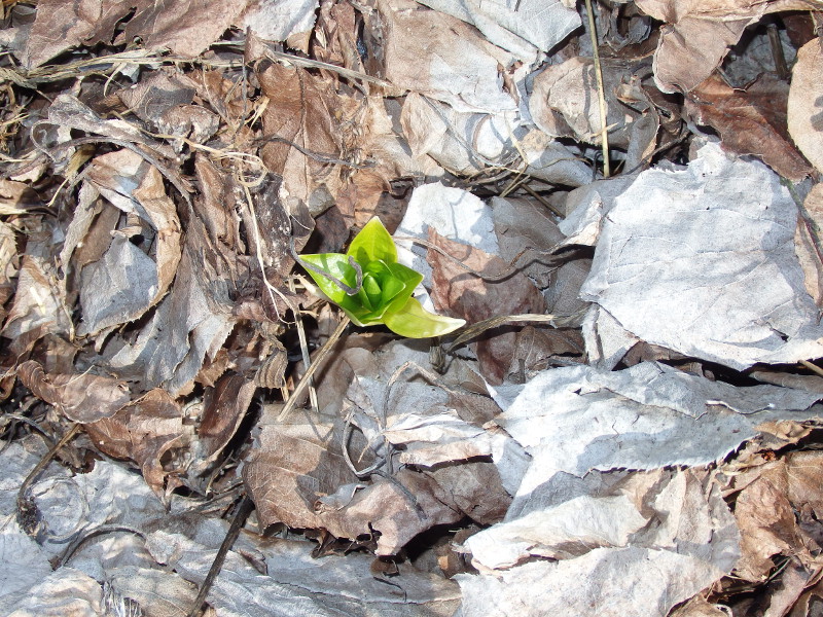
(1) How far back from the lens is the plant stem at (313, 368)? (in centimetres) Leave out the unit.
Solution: 23.9
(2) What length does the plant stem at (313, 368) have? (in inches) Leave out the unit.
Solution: 1.4
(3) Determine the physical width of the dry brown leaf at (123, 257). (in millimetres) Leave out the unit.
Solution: 31
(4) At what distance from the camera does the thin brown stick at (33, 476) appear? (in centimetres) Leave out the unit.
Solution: 24.0
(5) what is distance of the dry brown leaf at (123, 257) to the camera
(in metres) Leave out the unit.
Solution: 0.243
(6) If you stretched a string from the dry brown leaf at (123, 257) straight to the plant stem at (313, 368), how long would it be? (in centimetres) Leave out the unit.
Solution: 6.6
